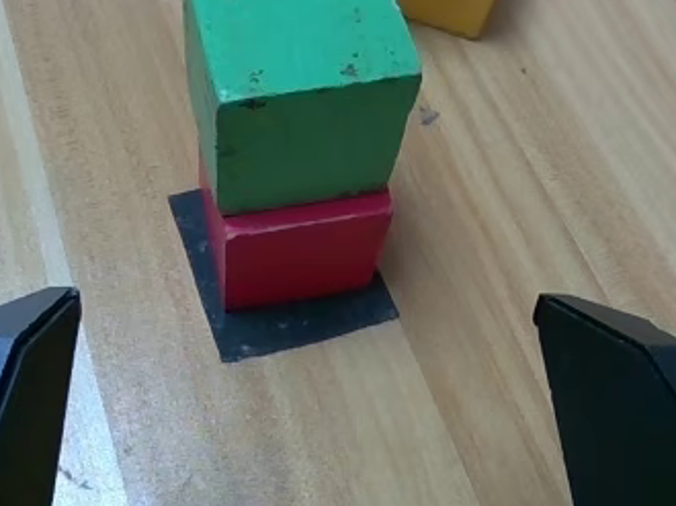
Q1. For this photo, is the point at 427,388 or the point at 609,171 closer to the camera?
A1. the point at 427,388

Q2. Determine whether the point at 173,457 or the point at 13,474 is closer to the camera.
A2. the point at 13,474

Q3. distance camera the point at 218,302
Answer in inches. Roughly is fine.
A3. 9 in

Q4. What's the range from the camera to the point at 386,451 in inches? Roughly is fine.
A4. 8 in

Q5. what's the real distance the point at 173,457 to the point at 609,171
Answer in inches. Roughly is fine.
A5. 6 in

